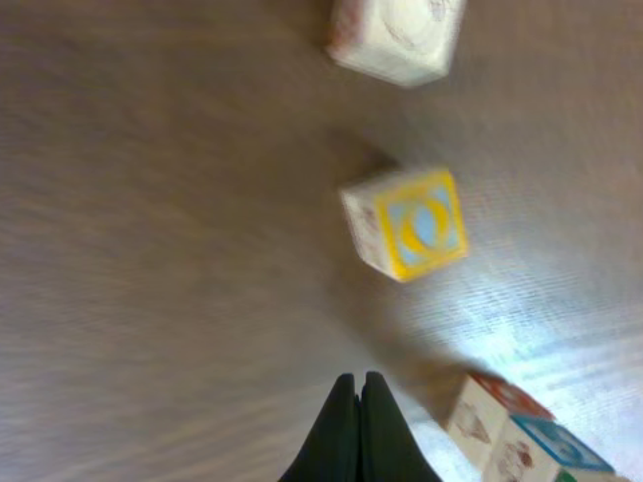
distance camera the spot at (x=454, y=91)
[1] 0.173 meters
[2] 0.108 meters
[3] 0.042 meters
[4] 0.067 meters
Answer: [1] 0.173 meters
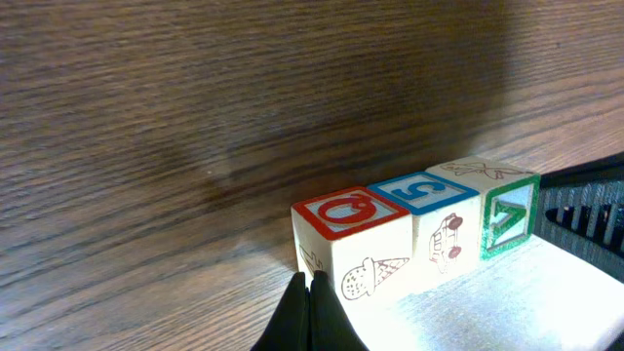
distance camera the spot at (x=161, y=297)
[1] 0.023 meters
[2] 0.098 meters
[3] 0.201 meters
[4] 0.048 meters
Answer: [2] 0.098 meters
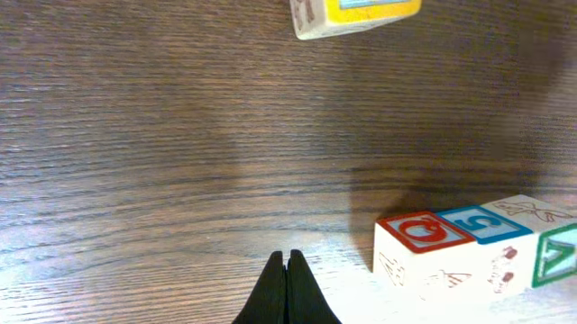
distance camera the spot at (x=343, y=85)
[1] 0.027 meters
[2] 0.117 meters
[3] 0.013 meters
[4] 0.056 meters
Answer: [2] 0.117 meters
